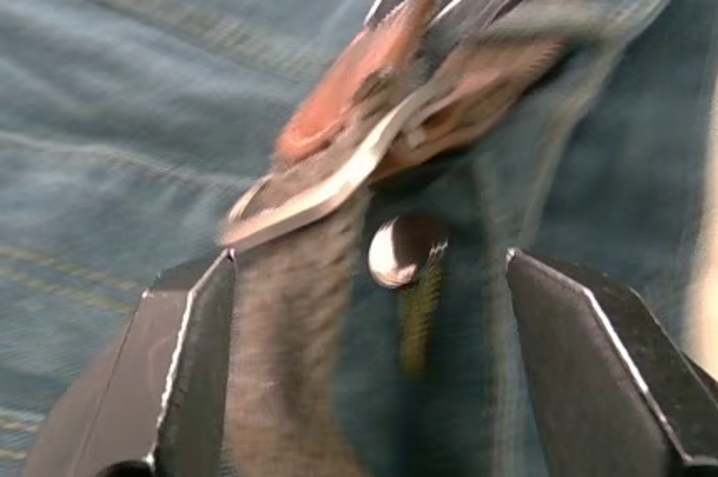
- What's the biggest dimension of the round metal button?
- 0.021 meters
- Hey, how wide's the round metal button?
- 0.015 meters
